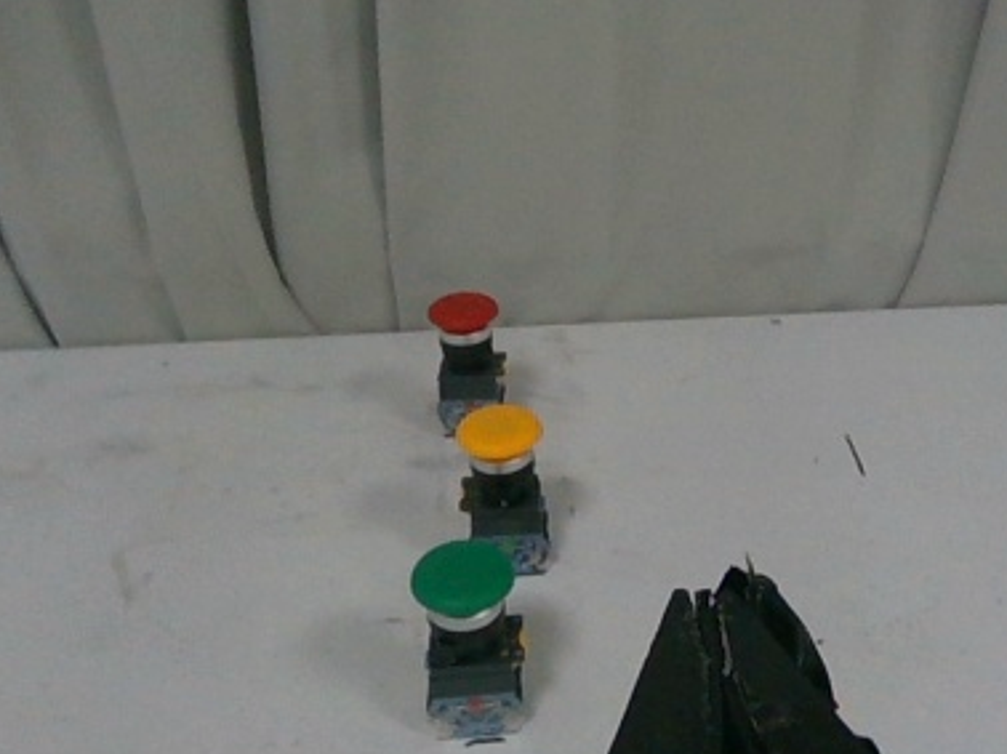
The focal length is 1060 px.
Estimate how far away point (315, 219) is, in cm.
64.4
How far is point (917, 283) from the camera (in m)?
0.698
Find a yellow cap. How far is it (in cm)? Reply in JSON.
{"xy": [502, 432], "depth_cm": 46.7}
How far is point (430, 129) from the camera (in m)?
0.609
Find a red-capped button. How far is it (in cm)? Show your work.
Pixel: (459, 313)
Edge pixels: (427, 313), (496, 313)
Span in pixels = 496 - 427 = 69 px
True span: about 3.7 cm
Depth = focal length * true span / span in pixels = 1060 * 3.7 / 69 = 56.8 cm
